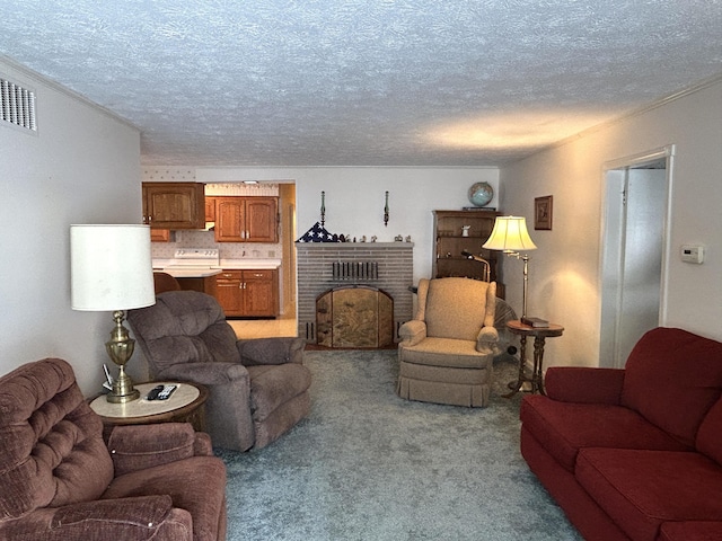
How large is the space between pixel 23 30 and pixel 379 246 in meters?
4.72

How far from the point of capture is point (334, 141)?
4.63 metres

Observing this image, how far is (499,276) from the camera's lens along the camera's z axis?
21.1 ft

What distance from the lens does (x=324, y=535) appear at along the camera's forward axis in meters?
2.47

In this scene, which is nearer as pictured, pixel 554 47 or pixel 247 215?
pixel 554 47

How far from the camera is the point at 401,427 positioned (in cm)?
381

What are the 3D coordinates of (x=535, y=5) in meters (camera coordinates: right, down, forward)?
(0.60, -0.91, 1.77)

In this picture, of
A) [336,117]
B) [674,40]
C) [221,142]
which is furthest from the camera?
[221,142]

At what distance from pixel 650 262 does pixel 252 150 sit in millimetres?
3647

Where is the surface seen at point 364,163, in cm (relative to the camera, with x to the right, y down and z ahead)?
(5, -129, 625)

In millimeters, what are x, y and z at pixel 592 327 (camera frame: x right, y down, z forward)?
(1798, 442, 4016)

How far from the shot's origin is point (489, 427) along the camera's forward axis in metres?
3.81

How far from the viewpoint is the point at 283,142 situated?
468 centimetres

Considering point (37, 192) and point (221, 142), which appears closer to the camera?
point (37, 192)

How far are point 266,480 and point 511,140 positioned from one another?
332cm

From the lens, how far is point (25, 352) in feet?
8.34

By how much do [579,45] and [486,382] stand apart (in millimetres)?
2754

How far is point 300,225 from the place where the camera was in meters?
6.56

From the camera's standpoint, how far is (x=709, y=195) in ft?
9.01

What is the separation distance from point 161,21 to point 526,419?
2731mm

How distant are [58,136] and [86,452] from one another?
1766 mm

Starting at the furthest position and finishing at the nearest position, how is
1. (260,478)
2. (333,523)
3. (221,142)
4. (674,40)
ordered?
(221,142), (260,478), (333,523), (674,40)
